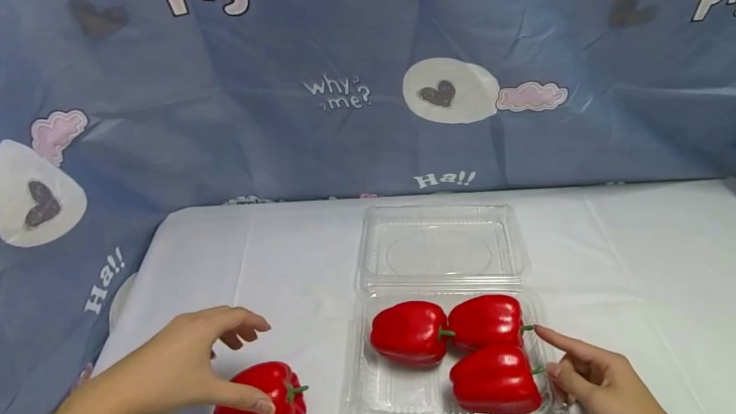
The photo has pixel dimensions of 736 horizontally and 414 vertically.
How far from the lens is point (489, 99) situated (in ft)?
1.890

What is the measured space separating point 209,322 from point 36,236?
0.648ft

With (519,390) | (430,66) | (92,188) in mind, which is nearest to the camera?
(519,390)

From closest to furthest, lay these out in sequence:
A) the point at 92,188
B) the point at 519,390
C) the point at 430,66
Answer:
the point at 519,390
the point at 430,66
the point at 92,188

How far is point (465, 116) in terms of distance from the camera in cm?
61.7

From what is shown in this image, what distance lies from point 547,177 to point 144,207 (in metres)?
0.625

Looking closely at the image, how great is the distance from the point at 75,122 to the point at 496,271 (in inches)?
22.51

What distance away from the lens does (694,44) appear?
1.802 ft

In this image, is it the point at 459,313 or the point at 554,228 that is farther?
the point at 554,228

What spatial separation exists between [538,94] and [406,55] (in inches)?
6.86

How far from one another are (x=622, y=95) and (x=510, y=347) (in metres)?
0.398

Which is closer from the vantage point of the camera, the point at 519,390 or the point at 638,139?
the point at 519,390

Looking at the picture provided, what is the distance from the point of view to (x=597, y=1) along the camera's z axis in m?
0.503

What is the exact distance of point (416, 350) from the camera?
0.551 meters

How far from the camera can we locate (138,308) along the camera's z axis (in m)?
0.675

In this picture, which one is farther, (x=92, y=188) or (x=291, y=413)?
(x=92, y=188)

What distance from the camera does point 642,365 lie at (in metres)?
0.564

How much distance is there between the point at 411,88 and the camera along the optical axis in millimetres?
589

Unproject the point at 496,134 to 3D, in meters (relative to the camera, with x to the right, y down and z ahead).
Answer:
(0.179, -0.113, 0.647)

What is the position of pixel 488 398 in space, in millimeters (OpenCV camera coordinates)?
(123, 213, 495)

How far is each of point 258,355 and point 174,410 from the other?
18.9 cm

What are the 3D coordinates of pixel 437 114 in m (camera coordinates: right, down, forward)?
(0.093, -0.137, 0.622)

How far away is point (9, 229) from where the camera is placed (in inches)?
17.76
